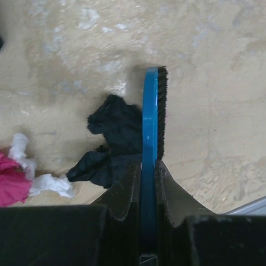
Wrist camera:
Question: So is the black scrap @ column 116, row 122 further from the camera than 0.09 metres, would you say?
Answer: Yes.

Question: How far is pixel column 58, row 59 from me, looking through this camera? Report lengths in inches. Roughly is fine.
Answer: 7 inches.

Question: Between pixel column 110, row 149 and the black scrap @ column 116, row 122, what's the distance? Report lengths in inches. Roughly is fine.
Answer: 1 inch.

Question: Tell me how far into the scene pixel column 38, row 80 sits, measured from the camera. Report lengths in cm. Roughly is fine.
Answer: 18 centimetres.

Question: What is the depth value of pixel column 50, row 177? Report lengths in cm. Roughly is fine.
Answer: 22 centimetres.

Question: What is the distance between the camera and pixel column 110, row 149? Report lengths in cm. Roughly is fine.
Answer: 22 centimetres.

